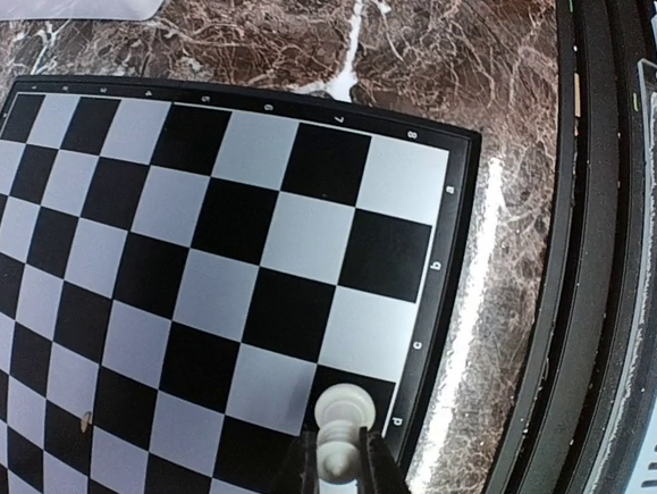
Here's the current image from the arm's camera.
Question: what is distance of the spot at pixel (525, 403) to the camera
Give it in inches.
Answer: Estimated at 6.0 in.

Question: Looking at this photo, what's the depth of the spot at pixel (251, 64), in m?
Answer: The spot at pixel (251, 64) sits about 0.184 m away.

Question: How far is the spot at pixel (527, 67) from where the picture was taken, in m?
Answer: Depth: 0.173 m.

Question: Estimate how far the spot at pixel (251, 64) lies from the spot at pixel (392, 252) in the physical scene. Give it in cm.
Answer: About 12.1 cm.

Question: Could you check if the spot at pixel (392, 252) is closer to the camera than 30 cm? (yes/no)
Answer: Yes.

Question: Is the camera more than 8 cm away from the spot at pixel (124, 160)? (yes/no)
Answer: Yes.

